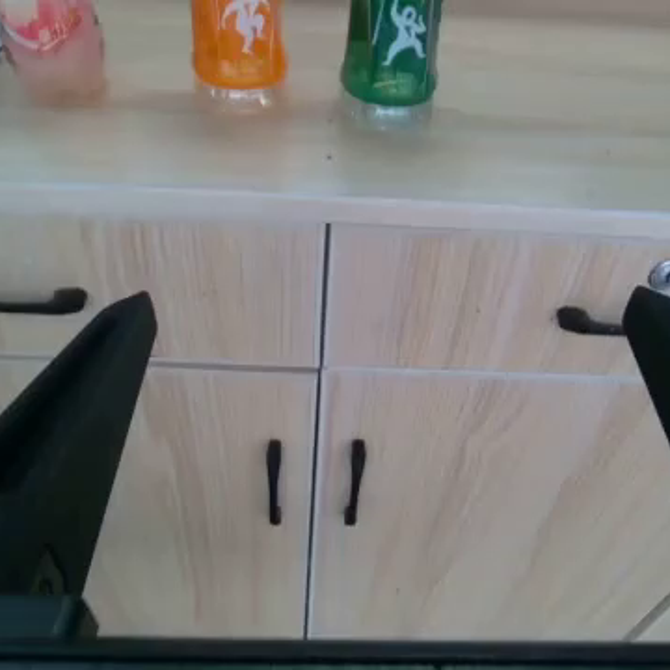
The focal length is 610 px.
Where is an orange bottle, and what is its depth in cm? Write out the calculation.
Location: (242, 62)
Edges: (194, 53), (285, 53)
Size in the image = 285 − 194 = 91 px
True size ≈ 6.1 cm
Distance from the camera = focal length × true size / size in the image = 610 × 6.1 / 91 = 40.9 cm
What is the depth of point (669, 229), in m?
0.378
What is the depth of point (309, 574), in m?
0.786
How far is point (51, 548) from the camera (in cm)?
7.9
